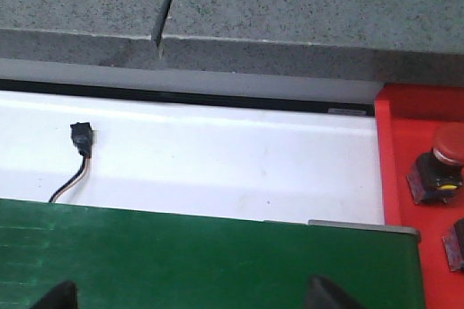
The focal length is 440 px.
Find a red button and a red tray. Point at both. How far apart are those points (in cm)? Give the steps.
Red button: pixel (457, 139), depth ≈ 35.4 cm
Red tray: pixel (411, 111), depth ≈ 45.2 cm
Gap in the image plane ≈ 4.2 cm
Depth gap = 45.2 − 35.4 = 9.8 cm
Total distance = √(gap in the image plane² + depth gap²) = √(4.2² + 9.8²) = 10.7 cm
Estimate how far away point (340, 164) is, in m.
0.440
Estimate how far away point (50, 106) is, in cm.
50.9
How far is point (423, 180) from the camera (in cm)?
38.9
